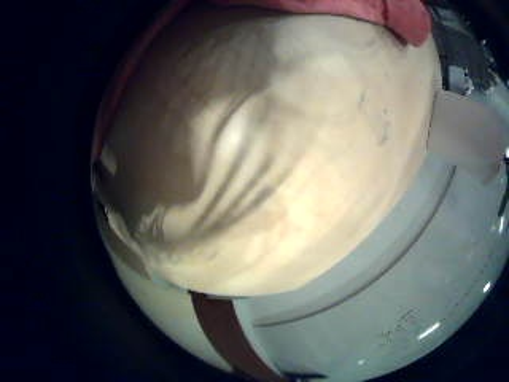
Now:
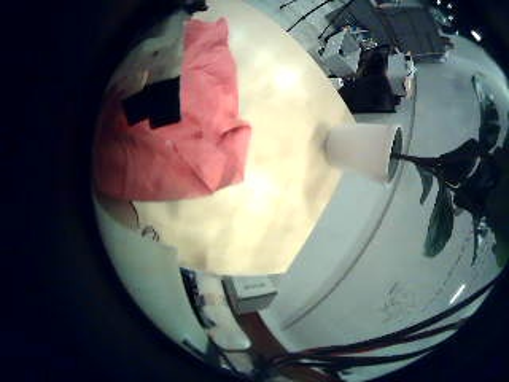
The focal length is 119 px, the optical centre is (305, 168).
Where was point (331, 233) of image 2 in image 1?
hidden
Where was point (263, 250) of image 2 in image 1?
[288, 272]
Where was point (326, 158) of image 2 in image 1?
[433, 122]
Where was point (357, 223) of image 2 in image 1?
[389, 234]
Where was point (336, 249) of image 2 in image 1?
[355, 259]
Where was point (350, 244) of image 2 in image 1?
[375, 257]
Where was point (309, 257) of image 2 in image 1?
hidden
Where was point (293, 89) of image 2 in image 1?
out of view
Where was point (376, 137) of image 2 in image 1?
out of view
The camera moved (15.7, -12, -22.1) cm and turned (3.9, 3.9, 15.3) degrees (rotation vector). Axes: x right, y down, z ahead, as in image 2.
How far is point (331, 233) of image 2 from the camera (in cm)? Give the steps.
Same point in image 1: hidden, so can't triangulate
Estimated depth ≈ 83.6 cm
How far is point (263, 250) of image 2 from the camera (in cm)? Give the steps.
Same point in image 1: (288, 272)
Lens distortion: too large to triangulate
Estimated depth ≈ 35.1 cm
